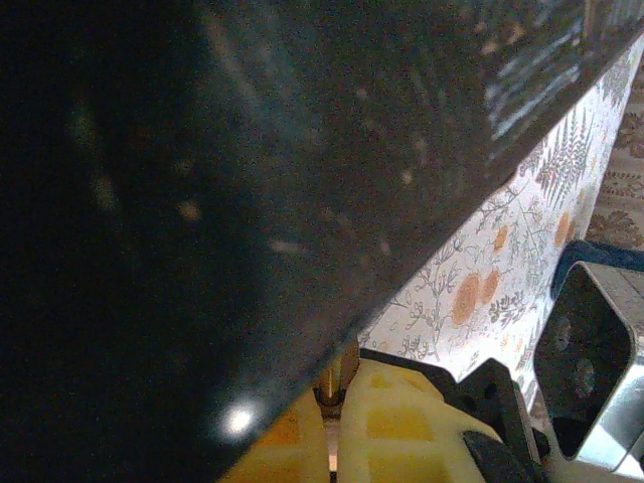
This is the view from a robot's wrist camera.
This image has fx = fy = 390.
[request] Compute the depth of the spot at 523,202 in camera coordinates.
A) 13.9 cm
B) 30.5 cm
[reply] B) 30.5 cm
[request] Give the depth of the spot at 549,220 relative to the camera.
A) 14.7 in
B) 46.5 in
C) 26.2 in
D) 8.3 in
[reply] A) 14.7 in
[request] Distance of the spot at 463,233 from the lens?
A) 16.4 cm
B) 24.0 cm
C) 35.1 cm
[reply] B) 24.0 cm
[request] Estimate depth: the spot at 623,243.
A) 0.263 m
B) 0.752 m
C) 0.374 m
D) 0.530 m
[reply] D) 0.530 m
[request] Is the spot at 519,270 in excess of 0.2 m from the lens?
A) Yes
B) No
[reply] A) Yes
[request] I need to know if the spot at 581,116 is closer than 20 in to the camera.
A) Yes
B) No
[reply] A) Yes
